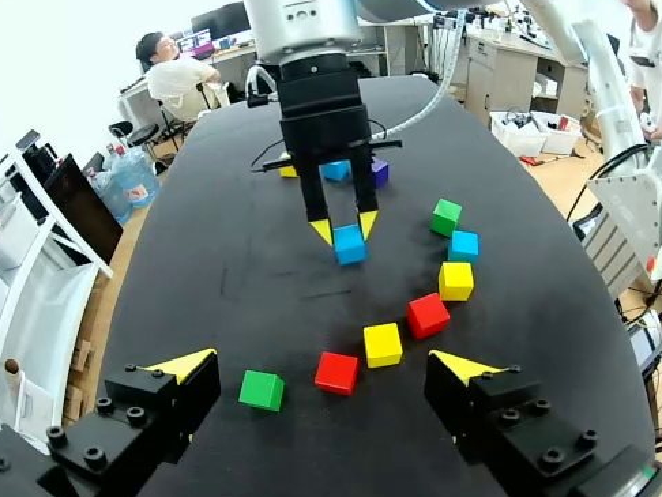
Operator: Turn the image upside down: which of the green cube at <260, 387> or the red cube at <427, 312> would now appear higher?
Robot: The green cube.
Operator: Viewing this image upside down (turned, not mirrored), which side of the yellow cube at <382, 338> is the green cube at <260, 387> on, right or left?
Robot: Right.
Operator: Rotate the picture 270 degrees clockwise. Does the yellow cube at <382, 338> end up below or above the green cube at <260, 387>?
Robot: Above.
